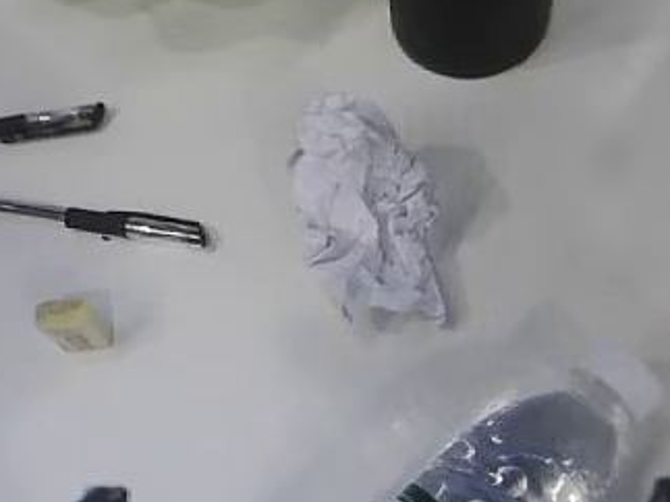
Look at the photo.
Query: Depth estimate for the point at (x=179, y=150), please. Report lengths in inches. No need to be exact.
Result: 20 in
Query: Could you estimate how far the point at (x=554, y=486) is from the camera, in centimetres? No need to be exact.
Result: 36 cm
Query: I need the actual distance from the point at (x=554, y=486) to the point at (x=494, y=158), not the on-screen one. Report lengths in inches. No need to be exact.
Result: 7 in
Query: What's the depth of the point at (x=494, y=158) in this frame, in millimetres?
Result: 476 mm
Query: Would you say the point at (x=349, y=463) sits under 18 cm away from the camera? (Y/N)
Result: N
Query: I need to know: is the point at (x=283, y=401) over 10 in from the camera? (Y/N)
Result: Y
